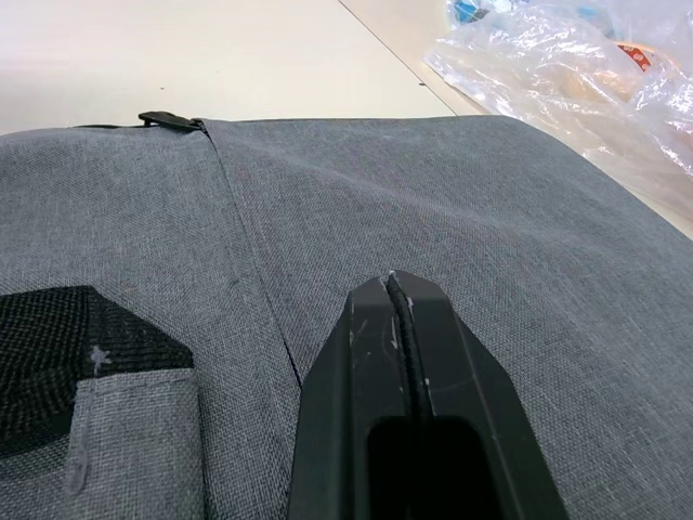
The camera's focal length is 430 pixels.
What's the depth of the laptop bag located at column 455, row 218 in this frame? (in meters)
~0.135 meters
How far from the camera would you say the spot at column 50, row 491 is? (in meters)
~0.070 meters
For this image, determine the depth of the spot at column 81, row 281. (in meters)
~0.100 meters
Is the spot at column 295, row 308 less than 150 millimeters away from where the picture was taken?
yep
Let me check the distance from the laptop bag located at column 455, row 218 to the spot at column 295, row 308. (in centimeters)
~6.3 centimeters
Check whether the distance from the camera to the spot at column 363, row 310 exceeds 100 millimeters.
nope
